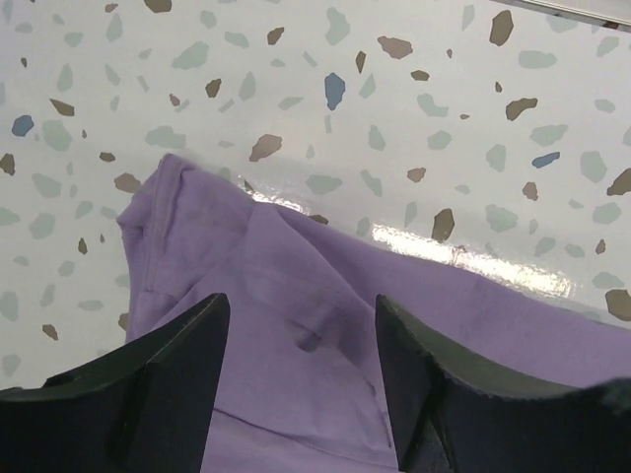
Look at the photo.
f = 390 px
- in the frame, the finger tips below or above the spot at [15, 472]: above
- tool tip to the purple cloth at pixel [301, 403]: 5in
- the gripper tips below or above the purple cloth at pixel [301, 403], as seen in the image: above
